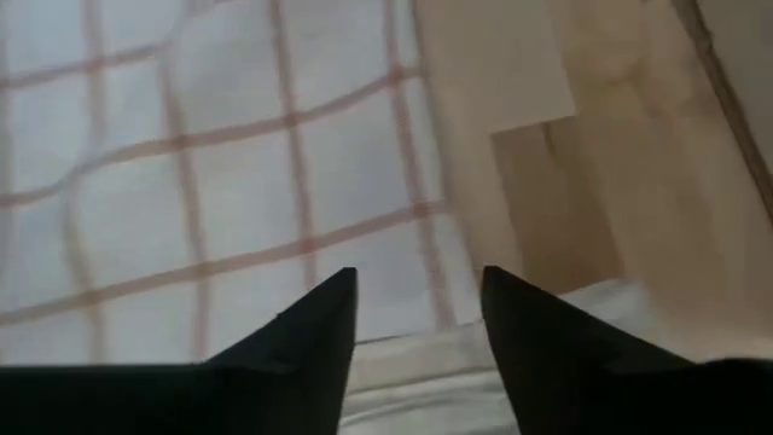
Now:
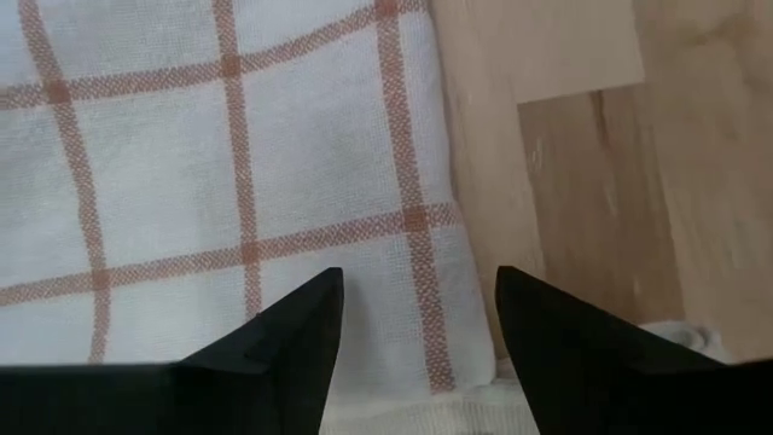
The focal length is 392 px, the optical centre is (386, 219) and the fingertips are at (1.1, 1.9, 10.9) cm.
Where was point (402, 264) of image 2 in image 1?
[413, 241]
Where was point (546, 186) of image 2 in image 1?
[514, 189]
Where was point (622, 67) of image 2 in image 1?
[559, 104]
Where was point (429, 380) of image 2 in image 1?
[434, 318]
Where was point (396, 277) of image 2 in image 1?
[409, 252]
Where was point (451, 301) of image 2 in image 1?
[448, 266]
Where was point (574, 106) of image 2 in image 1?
[530, 134]
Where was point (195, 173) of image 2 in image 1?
[269, 193]
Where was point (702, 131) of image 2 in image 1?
[622, 146]
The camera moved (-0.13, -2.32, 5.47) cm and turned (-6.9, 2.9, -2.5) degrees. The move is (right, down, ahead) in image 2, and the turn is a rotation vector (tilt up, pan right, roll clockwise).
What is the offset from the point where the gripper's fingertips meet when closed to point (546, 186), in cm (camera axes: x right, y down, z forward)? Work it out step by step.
Match in image 1: (514, 189)
Lens distortion: small
Corrected for the turn = (514, 189) rotated by (6.9, -2.9, 2.5) degrees = (496, 147)
Shift in x = 496 - 546 = -50 px
Pixels from centre = 496 - 386 = 110 px
Depth = (focal length * move right - pixels from centre * move ahead) / shift = (392 * (-0.13) - 110 * 5.47) / (-50) = (-50.96 - 601.7) / (-50) = -652.66 / (-50) = 13.1 cm
Right of the camera = (x - centre x) * depth / focal length = (546 - 386) * 13.1 / 392 = 5.3 cm
Down from the camera = (y - centre y) * depth / focal length = (186 - 219) * 13.1 / 392 = -1.1 cm
Offset = (right, down, depth) - fingertips = (5.3, -1.1, 13.1) - (1.1, 1.9, 10.9) = (4.2, -3.0, 2.2) cm
Would the fingertips close on that exact spot? no
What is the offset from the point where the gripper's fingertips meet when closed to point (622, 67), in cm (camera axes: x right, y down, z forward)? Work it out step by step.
Match in image 1: (559, 104)
Lens distortion: small
Corrected for the turn = (559, 104) rotated by (6.9, -2.9, 2.5) degrees = (548, 61)
Shift in x = 548 - 622 = -74 px
Pixels from centre = 548 - 386 = 162 px
Depth = (focal length * move right - pixels from centre * move ahead) / shift = (392 * (-0.13) - 162 * 5.47) / (-74) = (-50.96 - 886.14) / (-74) = -937.1 / (-74) = 12.7 cm
Right of the camera: about 7.8 cm
Down from the camera: about -5.0 cm
Offset = (right, down, depth) - fingertips = (7.8, -5.0, 12.7) - (1.1, 1.9, 10.9) = (6.7, -6.9, 1.8) cm
Would the fingertips close on that exact spot? no
